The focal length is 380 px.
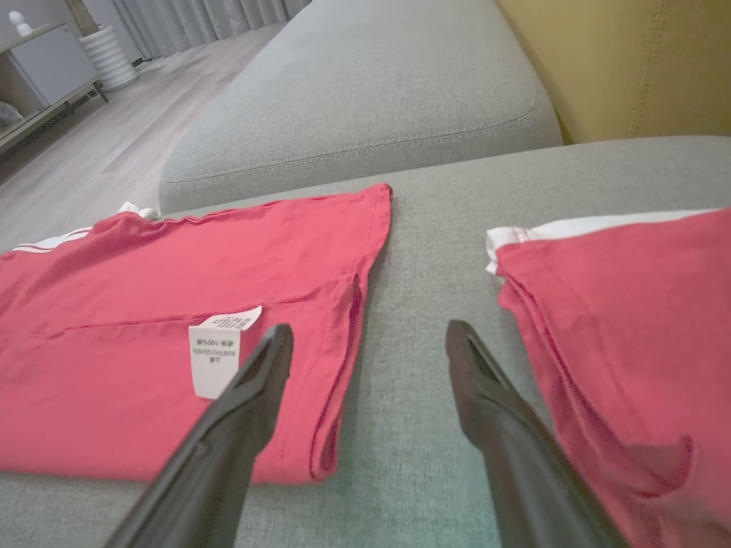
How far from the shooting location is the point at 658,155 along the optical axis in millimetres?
279

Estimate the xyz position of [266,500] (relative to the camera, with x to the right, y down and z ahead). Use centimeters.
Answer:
(-4.0, 9.0, 14.5)

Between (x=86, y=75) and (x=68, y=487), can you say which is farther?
(x=86, y=75)

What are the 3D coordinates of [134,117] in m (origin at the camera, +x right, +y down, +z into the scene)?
(-1.277, -0.861, 2.152)

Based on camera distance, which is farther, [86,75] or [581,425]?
[86,75]

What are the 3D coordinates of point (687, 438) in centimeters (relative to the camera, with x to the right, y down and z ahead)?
(7.7, 3.9, 8.6)

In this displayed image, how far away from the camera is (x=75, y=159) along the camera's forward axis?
1874mm

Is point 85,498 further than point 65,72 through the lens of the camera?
No

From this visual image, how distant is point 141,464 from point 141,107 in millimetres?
2665

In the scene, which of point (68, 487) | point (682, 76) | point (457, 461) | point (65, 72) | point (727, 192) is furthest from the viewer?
point (65, 72)

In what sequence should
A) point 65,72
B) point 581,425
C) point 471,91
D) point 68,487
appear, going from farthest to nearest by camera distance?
1. point 65,72
2. point 471,91
3. point 68,487
4. point 581,425

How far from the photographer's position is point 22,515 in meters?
0.16

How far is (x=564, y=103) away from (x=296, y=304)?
19.32 inches

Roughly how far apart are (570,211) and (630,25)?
0.857 feet

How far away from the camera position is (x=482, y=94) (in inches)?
18.13

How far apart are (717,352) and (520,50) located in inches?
22.80

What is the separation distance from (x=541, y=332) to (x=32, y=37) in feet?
10.01

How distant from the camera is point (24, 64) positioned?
206.3 cm

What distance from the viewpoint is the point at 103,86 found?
2.75 m

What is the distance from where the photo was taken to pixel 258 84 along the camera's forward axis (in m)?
0.64

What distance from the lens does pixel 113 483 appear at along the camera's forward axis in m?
0.16

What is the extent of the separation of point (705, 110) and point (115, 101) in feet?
10.28

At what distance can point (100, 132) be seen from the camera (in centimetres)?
211.7
